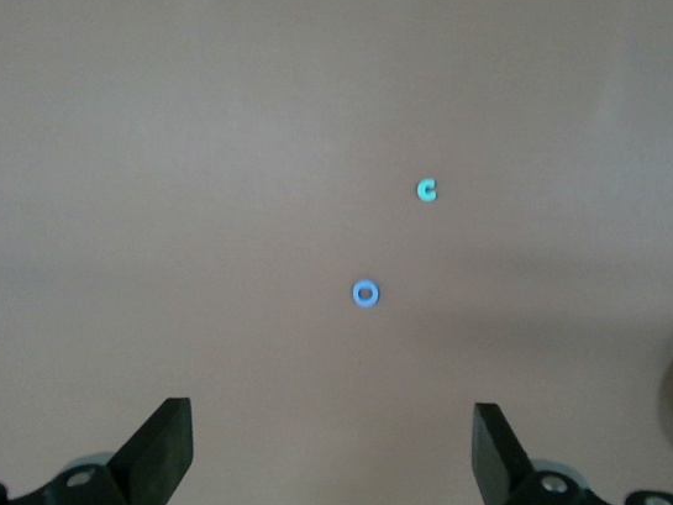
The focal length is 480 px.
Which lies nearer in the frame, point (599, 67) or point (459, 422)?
point (599, 67)

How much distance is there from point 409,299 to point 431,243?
3.03 inches

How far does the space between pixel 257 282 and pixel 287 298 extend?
44 mm

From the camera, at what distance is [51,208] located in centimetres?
64.5

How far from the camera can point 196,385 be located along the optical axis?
65.6cm

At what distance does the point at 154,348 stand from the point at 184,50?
389mm

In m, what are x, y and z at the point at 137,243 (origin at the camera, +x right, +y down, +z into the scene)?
(-0.259, -0.011, 0.640)

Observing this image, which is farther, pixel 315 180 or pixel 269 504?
pixel 269 504

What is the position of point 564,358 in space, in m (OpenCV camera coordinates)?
(0.295, 0.137, 0.602)

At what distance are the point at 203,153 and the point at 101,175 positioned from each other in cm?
13.8

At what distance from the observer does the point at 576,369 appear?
60.2 cm

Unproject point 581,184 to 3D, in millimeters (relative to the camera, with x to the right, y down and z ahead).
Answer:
(303, -84, 574)

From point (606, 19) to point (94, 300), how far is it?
2.428 feet

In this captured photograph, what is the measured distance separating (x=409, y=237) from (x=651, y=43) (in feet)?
1.221

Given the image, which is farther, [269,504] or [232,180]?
[269,504]

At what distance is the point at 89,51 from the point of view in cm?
61.5

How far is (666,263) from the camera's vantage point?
575 millimetres

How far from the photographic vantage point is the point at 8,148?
641 mm

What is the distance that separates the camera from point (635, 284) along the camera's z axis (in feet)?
1.909

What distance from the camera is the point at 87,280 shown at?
65.3 cm

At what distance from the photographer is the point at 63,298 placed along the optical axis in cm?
65.9
